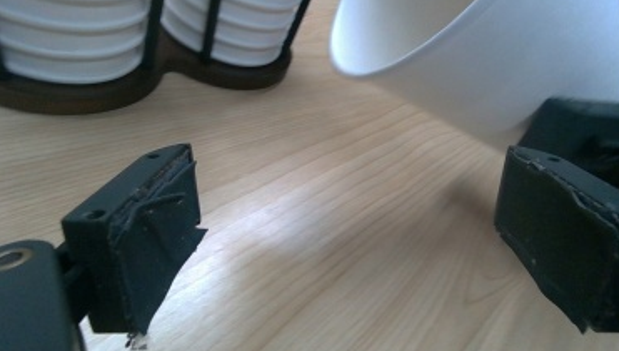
Input: Where along the depth axis is the spot at pixel column 276, row 224, counting from the camera?
Output: Approx. 0.188 m
Input: Can you tell how far the spot at pixel column 421, row 209 is from the camera?
Output: Approx. 0.239 m
Input: I'm wondering how far the spot at pixel column 125, row 74 is from the spot at pixel column 446, row 243.
Output: Approx. 0.212 m
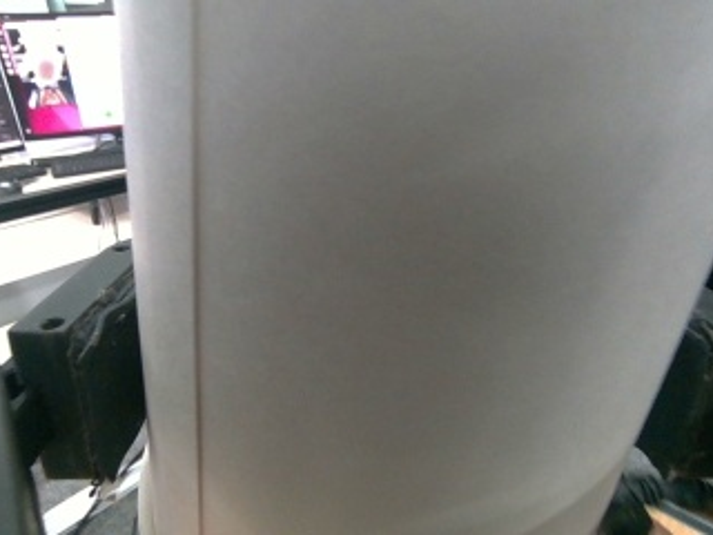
Input: Where along the depth axis is the spot at pixel column 74, row 90, counting from the camera?
Output: Approx. 1.465 m
Input: Can you tell how far the spot at pixel column 36, row 79 is from the camera?
Output: Approx. 1.389 m
Input: I'm wondering how far the spot at pixel column 36, row 79 is from the spot at pixel column 259, row 375.
Output: Approx. 1.728 m
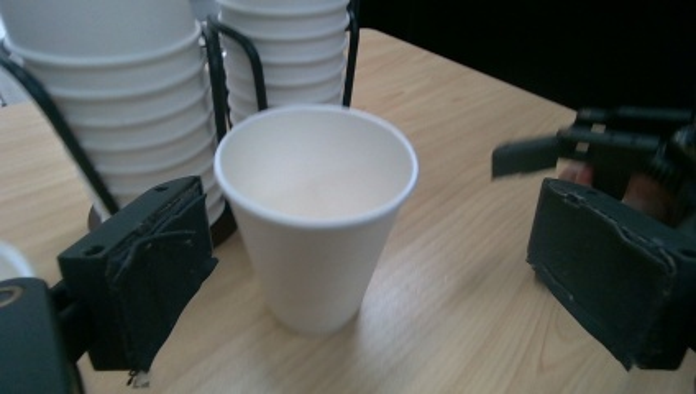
Input: Where along the depth axis is the spot at pixel column 655, row 181, counting from the camera?
Output: Approx. 0.186 m
Input: Can you tell how far the spot at pixel column 245, row 334 is from the camera?
Output: Approx. 0.206 m
Input: I'm wondering how far the spot at pixel column 672, row 146 is from the spot at pixel column 655, row 181.
Output: Approx. 0.019 m
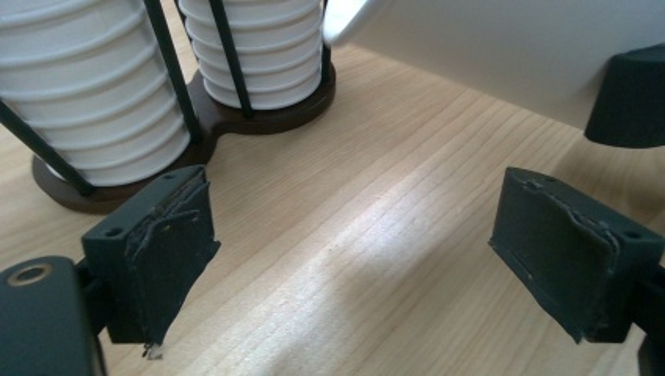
Input: Where along the depth axis is the spot at pixel column 151, row 130, counting from the camera?
Output: Approx. 0.177 m
Input: Can you tell how far the spot at pixel column 494, row 300 is from the camera?
Output: Approx. 0.163 m
Input: I'm wondering how far the spot at pixel column 284, row 359 is from the spot at pixel column 552, row 334.
Output: Approx. 0.121 m
